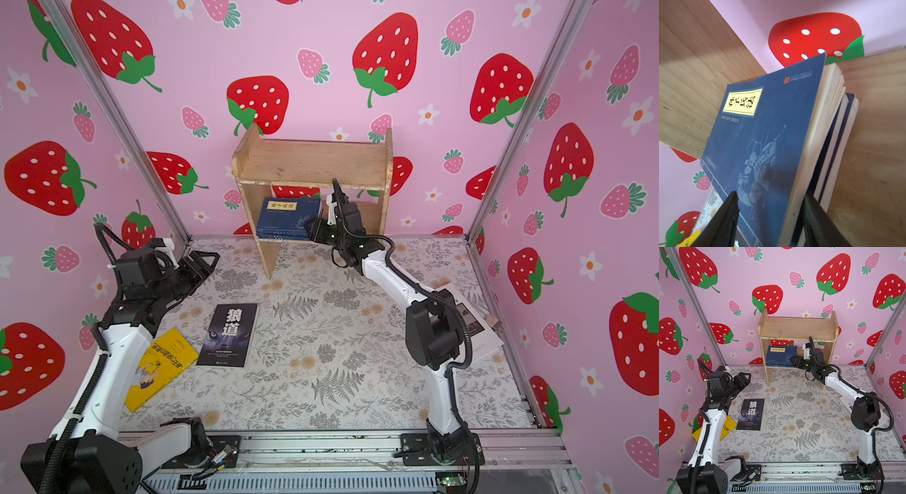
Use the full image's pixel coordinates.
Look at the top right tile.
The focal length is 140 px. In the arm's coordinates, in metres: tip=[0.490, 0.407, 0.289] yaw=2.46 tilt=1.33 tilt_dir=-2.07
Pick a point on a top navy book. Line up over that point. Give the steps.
Top navy book: at (767, 128)
Where the gripper would land: (770, 200)
Error right in the picture ≈ 0.005 m, after correcting for the viewing angle (in raw pixels, the point is left of the landing spot)
Error up in the picture ≈ 0.053 m
Picture right, in the arm's axes = (cos(yaw), sin(yaw)) = (cos(2.46), sin(2.46)) = (-0.777, 0.630)
Picture up, in the arm's axes = (-sin(yaw), cos(yaw)) = (-0.630, -0.777)
Move = error right * picture right + error up * picture up = 0.005 * (-0.777, 0.630) + 0.053 * (-0.630, -0.777) = (-0.037, -0.038) m
New position = tip + move = (0.490, 0.407) + (-0.037, -0.038) = (0.453, 0.369) m
Distance to move = sqrt((-0.037)^2 + (-0.038)^2) = 0.053 m
Lined up to begin with (within 0.02 m)? 0.053 >= 0.02, so no
